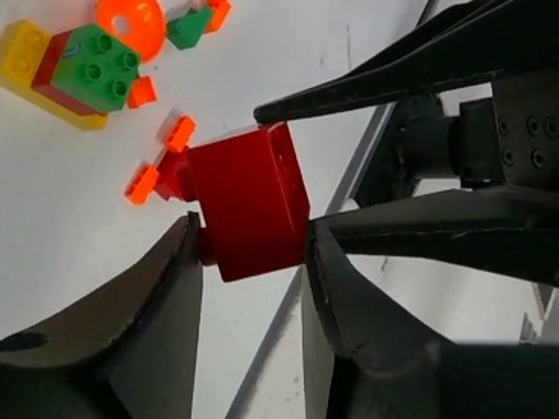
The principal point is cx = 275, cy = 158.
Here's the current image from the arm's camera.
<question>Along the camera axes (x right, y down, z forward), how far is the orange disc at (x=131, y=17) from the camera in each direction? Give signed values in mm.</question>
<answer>(-83, -81, 342)</answer>
